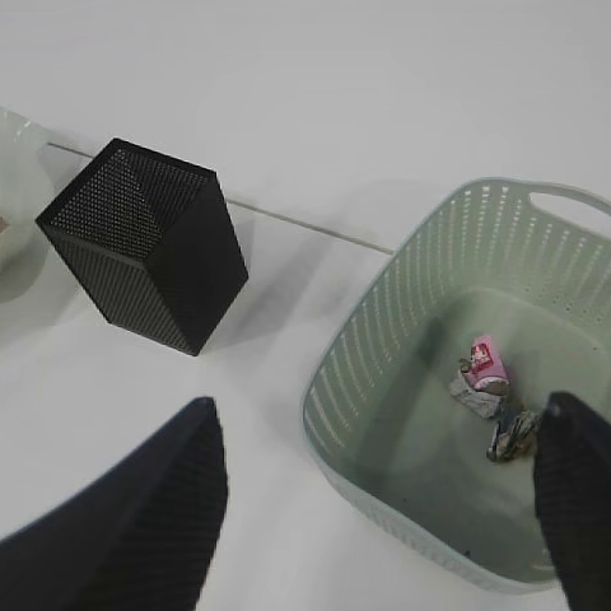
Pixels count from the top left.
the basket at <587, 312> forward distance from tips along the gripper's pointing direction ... 26.4 cm.
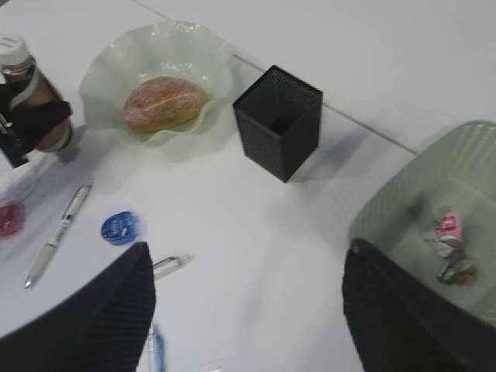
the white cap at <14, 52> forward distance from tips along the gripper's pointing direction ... 33.3 cm.
